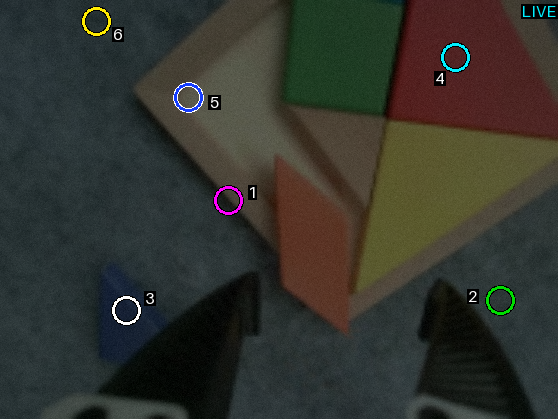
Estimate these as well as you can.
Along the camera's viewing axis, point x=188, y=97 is 137 millimeters out.
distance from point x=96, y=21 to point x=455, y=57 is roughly 120 millimeters
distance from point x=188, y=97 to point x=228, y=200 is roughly 40 millimeters
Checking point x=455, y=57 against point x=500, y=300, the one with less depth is point x=455, y=57.
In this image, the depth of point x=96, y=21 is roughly 133 millimeters.
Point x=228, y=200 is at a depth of 153 millimeters.
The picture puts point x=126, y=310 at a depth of 157 millimeters.
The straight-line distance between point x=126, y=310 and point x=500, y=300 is 156 millimeters.
